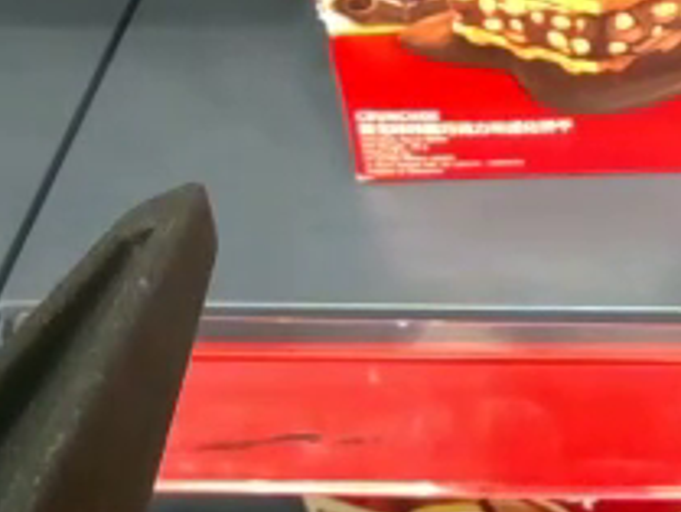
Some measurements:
Is it more than 10 cm from the camera to the surface at (571, 317)?
Answer:
Yes.
Farther one, the surface at (679, 83) or the surface at (60, 246)?
Answer:
The surface at (60, 246).
Find the real distance, not the image one, between the surface at (679, 83) and the surface at (60, 246).
Answer:
15.8 cm.
Range to the surface at (545, 399)?
Answer:
24.5 cm.
